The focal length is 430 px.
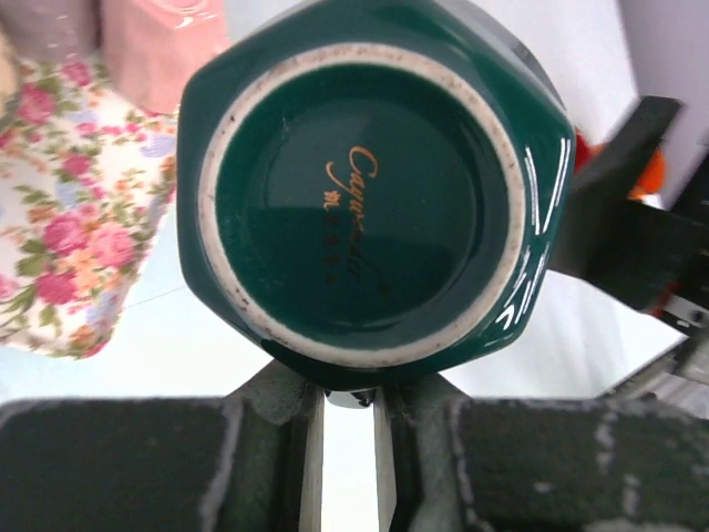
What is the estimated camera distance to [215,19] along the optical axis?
0.282 m

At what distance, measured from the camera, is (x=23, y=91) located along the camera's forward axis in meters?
0.319

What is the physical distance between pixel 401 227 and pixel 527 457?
0.167 ft

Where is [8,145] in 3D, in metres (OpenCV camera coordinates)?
(-0.255, -0.090, 0.312)

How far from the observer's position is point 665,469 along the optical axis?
0.031m

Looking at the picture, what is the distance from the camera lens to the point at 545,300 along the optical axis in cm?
58.3

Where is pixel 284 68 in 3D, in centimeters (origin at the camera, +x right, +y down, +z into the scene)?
(-1.2, -3.2, 6.9)

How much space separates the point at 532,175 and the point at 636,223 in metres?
0.197

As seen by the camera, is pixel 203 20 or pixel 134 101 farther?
pixel 134 101

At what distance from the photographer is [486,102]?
6.6cm

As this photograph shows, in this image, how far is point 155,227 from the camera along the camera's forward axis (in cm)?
34.9

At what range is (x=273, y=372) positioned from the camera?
0.301ft

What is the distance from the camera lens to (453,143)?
7.3 centimetres

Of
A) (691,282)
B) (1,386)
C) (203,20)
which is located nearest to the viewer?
(691,282)

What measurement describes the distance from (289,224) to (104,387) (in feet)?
1.075

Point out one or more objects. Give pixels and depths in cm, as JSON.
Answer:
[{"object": "pink cup", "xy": [155, 44], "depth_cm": 27.9}]

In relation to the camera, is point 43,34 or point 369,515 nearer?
point 43,34

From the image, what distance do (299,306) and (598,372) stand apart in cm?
67.3
